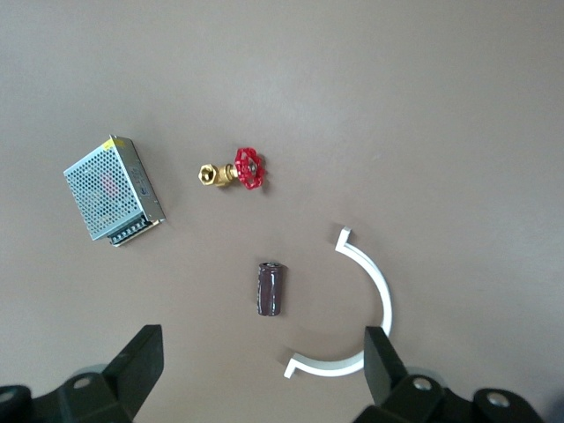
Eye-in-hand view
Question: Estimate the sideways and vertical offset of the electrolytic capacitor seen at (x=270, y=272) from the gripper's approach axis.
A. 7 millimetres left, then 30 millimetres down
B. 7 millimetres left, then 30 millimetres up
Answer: A

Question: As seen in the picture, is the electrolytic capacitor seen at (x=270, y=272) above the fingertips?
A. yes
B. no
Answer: A

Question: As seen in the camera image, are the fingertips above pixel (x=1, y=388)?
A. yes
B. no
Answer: A

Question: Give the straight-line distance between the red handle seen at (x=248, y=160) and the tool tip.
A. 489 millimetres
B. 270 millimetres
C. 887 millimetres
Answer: B

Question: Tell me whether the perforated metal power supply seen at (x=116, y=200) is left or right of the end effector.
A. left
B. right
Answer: A

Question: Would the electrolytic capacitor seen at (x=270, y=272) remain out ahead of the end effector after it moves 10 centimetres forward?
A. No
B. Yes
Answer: B

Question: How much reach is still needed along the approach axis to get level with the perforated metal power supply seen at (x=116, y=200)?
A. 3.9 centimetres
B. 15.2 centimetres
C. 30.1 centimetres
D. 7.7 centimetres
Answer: C

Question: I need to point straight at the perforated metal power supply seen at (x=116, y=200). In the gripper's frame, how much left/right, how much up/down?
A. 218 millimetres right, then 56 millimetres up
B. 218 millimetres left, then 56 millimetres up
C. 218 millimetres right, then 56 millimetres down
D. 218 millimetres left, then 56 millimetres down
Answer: B

